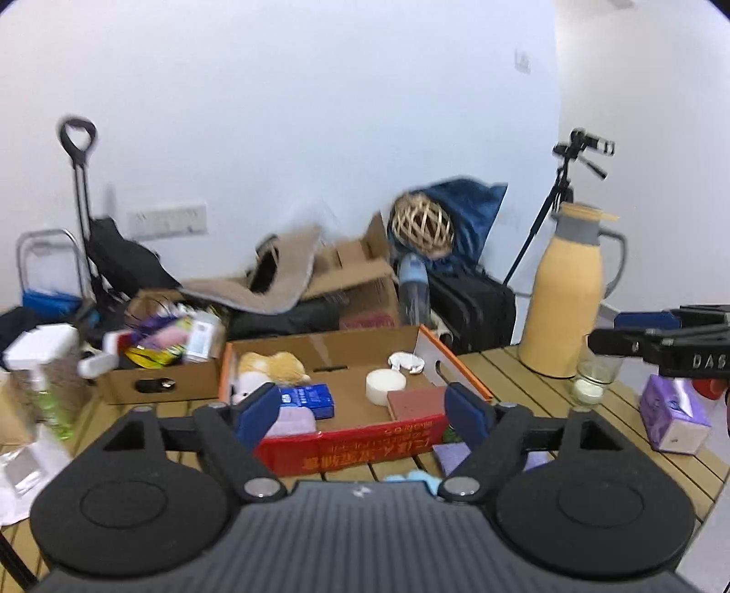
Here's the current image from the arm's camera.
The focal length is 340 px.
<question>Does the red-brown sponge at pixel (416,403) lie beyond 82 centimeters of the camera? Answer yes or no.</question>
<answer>no</answer>
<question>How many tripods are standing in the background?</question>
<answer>Just one</answer>
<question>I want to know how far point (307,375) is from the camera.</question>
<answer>roughly 54.6 centimeters</answer>
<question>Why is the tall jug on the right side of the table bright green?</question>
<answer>It isn't green; the tall jug has a yellow body with a grey top and handle.</answer>
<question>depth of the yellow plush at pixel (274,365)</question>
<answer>roughly 47.9 centimeters</answer>
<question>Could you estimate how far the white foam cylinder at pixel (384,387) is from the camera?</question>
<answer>roughly 47.0 centimeters</answer>
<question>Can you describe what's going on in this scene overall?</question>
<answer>A black gripper faces a slatted wooden table with an open cardboard box holding assorted small items. More boxes, bags and household objects are cluttered around and behind it. Plain white walls form the background.</answer>
